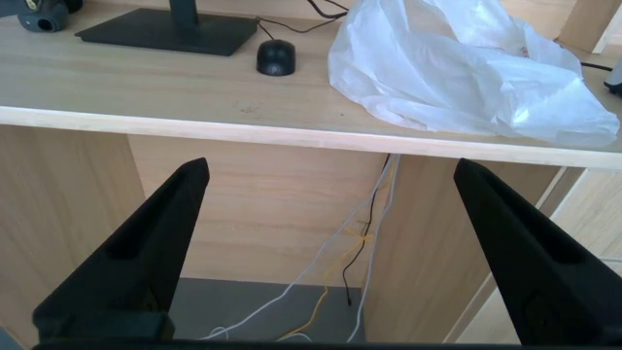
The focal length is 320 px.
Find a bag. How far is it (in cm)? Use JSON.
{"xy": [448, 67], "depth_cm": 25.8}
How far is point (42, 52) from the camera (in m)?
0.42
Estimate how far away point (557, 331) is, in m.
0.07
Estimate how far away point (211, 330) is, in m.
1.04
